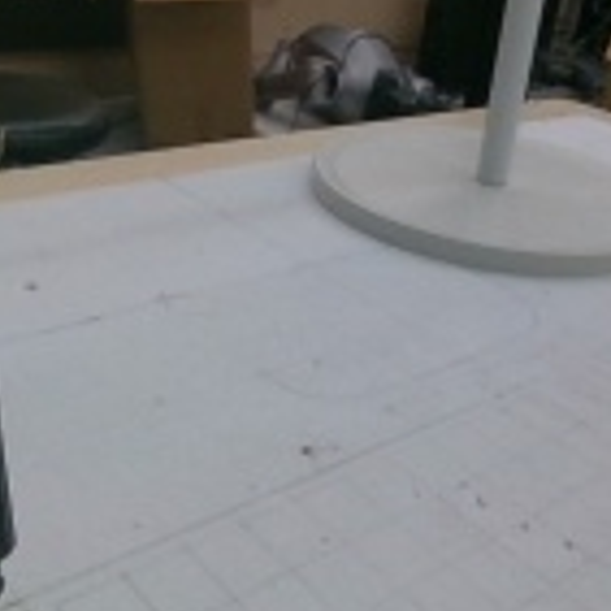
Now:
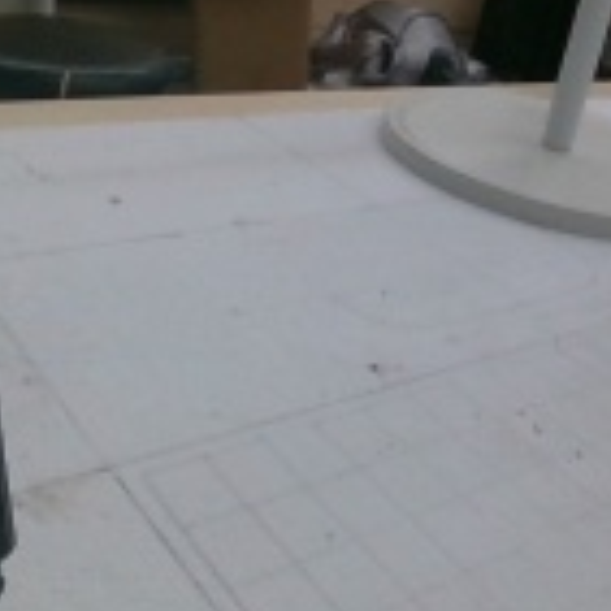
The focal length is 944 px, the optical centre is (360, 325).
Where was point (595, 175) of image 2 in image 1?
[532, 208]
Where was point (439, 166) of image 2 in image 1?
[371, 215]
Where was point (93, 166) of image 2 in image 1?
[8, 250]
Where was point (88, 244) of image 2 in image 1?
[1, 340]
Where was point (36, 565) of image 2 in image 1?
out of view
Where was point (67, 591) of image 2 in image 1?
out of view
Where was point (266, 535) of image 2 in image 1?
out of view
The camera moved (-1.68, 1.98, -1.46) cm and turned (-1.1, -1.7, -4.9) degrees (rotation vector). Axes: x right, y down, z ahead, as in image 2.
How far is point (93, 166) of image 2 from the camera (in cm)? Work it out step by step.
Same point in image 1: (8, 250)
Lens distortion: small
With the camera's turn undone = (8, 250) rotated by (1.1, 1.7, 4.9) degrees = (47, 204)
Disparity in x = 47 - 93 = -46 px
Pixels from centre = 47 - 360 = -313 px
Depth = (focal length · move right - pixels from centre · move ahead) / disparity = (944 · (-1.68) - (-313) · (-1.46)) / (-46) = (-1585.92 - 456.98) / (-46) = -2042.9 / (-46) = 44.4 cm
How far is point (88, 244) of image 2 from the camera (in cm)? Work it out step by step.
Same point in image 1: (1, 340)
Lens distortion: small
With the camera's turn undone = (1, 340) rotated by (1.1, 1.7, 4.9) degrees = (33, 293)
Disparity in x = 33 - 88 = -55 px
Pixels from centre = 33 - 360 = -327 px
Depth = (focal length · move right - pixels from centre · move ahead) / disparity = (944 · (-1.68) - (-327) · (-1.46)) / (-55) = (-1585.92 - 477.42) / (-55) = -2063.34 / (-55) = 37.5 cm
